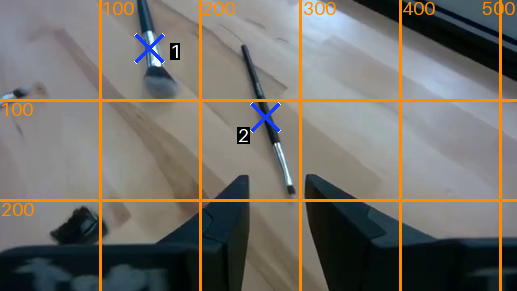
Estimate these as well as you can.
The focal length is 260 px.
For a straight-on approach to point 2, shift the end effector 0.2 inches to the left and 0.2 inches up.
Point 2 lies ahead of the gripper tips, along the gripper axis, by 3.8 inches.
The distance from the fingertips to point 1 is 7.5 inches.
